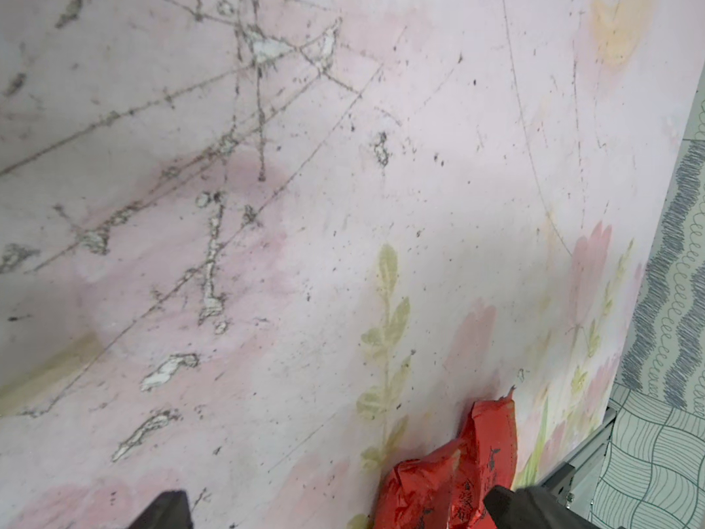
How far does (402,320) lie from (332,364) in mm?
47

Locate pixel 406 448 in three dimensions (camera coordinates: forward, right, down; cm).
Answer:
(25.4, 3.1, 9.9)

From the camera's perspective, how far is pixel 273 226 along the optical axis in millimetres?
152

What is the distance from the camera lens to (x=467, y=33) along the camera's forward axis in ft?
0.666

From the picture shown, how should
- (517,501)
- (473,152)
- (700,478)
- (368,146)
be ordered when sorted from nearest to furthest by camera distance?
(517,501) → (368,146) → (473,152) → (700,478)

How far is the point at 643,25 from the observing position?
0.366 m

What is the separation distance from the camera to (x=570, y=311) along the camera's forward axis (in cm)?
40.9

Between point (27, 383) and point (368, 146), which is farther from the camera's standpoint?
point (368, 146)

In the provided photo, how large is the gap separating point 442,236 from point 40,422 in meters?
0.179

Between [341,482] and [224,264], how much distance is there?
0.130 meters

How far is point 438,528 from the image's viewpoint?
0.800 ft

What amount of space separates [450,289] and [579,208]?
184 mm

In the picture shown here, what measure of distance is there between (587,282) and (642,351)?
343 millimetres

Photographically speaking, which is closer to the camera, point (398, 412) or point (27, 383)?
point (27, 383)

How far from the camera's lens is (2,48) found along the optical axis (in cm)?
9.3

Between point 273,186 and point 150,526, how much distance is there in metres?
0.098

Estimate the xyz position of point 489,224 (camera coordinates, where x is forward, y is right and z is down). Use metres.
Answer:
(0.261, 0.081, -0.022)

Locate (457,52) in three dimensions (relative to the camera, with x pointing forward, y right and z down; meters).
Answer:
(0.202, 0.048, -0.091)

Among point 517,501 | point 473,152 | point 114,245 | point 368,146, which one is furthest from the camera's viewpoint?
point 473,152

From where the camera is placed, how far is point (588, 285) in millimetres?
432

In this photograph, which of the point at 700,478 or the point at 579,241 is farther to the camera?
the point at 700,478

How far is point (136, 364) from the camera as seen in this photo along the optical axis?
129mm

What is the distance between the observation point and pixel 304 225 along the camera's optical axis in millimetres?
162
